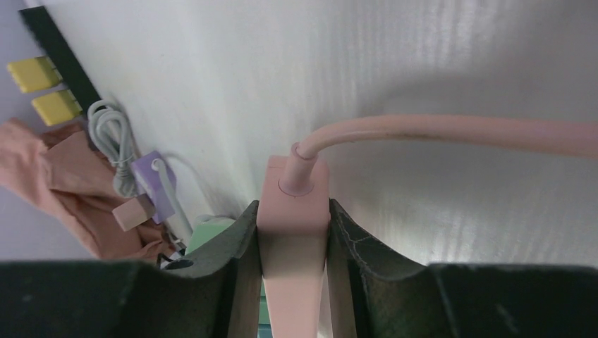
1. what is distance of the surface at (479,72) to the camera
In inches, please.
3.3 in
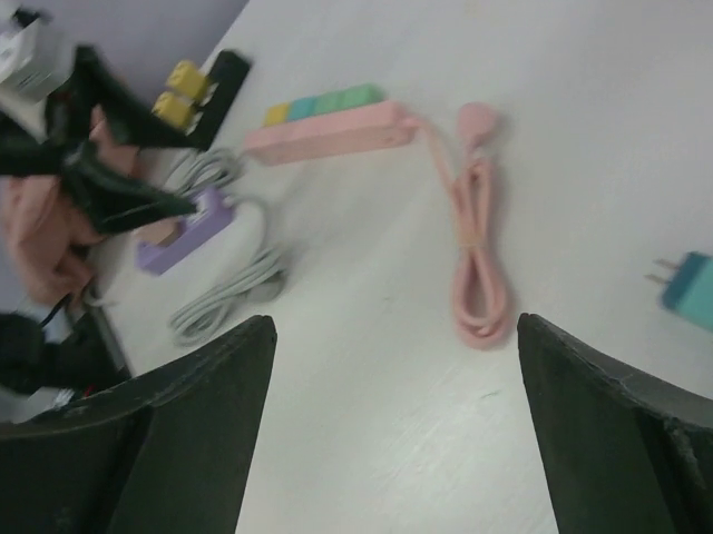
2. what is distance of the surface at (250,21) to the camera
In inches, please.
31.2 in
